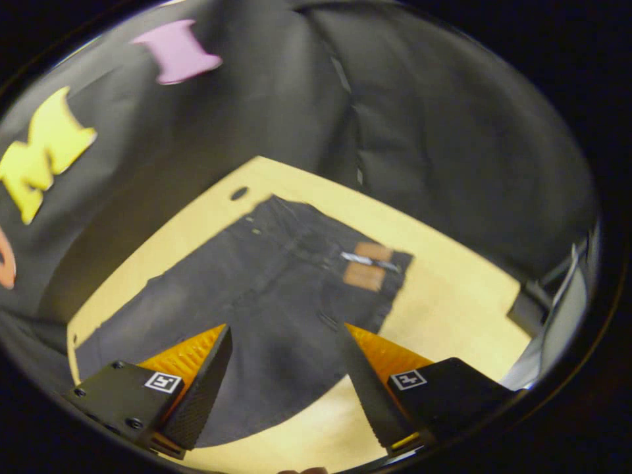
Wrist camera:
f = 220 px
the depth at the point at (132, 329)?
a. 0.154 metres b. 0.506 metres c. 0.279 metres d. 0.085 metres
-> c.
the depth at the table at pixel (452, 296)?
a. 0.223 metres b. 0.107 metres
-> a.
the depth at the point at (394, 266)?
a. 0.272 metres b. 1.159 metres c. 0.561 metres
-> a.
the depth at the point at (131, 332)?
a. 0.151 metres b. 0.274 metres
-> b.
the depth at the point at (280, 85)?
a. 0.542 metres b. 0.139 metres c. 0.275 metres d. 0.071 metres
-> a.
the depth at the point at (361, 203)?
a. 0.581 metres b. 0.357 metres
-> b.
